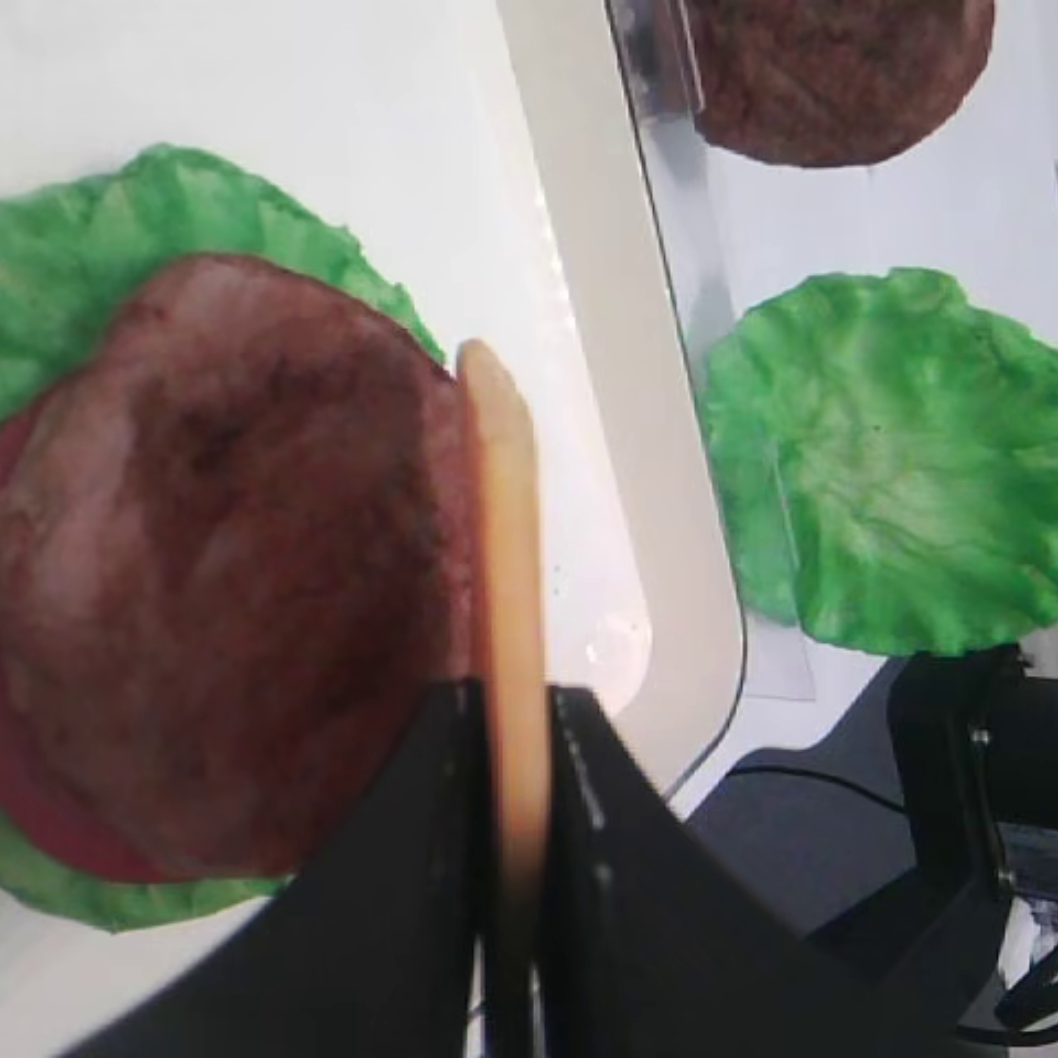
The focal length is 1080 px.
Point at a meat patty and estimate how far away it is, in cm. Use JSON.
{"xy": [225, 530], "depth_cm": 14.8}
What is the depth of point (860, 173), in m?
0.415
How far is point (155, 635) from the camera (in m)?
0.138
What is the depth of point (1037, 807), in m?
0.451
